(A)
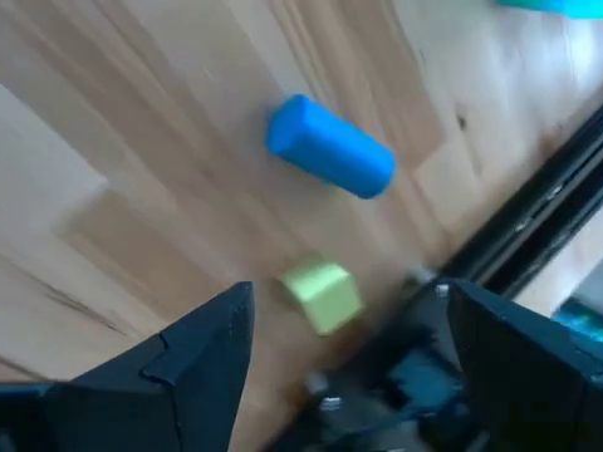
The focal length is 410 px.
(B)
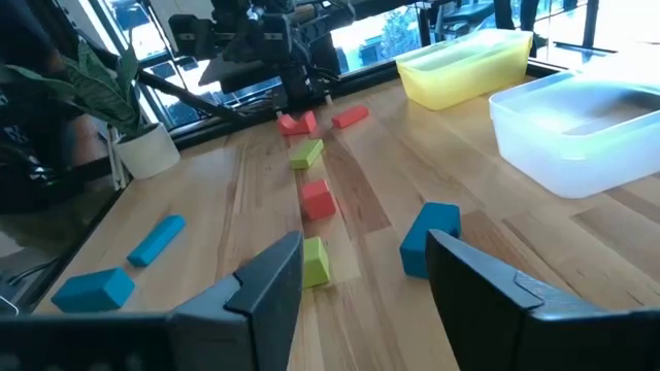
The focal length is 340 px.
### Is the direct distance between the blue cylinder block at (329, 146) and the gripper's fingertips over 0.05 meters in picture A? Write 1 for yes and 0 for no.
1

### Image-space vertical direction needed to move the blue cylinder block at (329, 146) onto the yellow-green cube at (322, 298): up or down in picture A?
down

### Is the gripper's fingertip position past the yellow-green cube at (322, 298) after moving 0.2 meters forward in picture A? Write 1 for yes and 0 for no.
1

